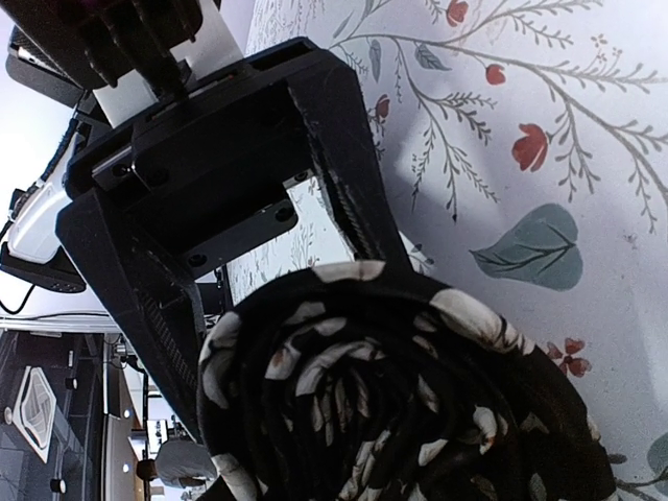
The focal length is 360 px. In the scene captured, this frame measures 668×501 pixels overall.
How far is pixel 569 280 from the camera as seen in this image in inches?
2.57

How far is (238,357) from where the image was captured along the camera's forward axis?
0.066m

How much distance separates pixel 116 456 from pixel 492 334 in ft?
17.728

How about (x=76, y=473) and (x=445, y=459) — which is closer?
(x=445, y=459)

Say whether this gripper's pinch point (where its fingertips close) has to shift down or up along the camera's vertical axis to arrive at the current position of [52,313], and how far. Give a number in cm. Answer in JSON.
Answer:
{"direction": "down", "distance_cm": 12.6}

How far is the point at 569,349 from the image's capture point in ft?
0.209

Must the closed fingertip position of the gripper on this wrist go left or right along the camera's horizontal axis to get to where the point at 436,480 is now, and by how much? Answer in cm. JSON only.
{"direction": "right", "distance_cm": 1.9}

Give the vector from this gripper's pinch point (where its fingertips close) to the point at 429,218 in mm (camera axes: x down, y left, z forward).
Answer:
(-62, -29, 19)

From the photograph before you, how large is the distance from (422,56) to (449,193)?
0.052m

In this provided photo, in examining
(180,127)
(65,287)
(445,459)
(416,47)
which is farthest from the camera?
(65,287)

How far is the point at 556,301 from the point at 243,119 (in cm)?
9.6

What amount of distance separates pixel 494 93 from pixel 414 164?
41 millimetres

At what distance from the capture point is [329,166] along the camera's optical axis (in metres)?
0.089

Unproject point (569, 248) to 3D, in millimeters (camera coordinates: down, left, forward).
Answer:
(0, -50, 65)

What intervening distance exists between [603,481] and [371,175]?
87mm

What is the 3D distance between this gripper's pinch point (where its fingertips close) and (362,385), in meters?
0.031

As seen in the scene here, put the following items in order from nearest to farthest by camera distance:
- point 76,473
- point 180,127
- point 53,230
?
point 180,127
point 53,230
point 76,473

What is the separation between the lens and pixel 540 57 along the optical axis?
6.8cm

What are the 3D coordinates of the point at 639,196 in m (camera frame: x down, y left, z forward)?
(-0.010, -0.057, 0.050)

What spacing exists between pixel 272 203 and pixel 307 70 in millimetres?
54

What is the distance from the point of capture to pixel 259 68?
0.345 ft

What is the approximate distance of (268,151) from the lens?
0.119m

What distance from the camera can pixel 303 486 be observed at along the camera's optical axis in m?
0.062

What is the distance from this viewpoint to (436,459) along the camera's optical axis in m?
0.066

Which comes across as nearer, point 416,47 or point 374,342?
point 374,342

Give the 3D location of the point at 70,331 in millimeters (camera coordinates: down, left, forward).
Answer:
(231, 736, 782)

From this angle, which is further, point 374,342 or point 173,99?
point 173,99
